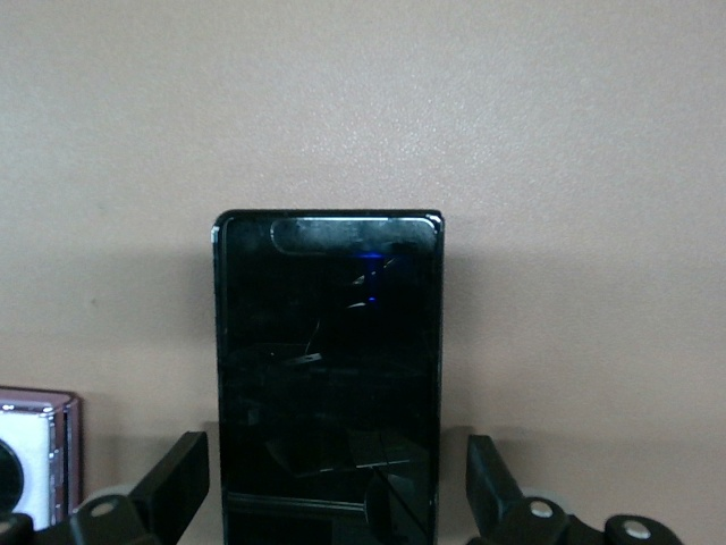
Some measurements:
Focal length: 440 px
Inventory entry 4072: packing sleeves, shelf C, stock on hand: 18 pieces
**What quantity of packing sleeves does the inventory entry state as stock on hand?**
The stock on hand is 18 pieces.

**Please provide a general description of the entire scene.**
A glossy black rectangular object with rounded upper corners stands in front of a plain beige surface, and faint reflections are visible on its face. Two black gripper fingers extend into view from the lower left and lower right. Part of a pinkish and white object with a dark round feature appears at the left edge.

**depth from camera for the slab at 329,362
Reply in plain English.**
About 135mm.

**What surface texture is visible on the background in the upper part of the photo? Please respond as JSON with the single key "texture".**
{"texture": "finely pebbled"}

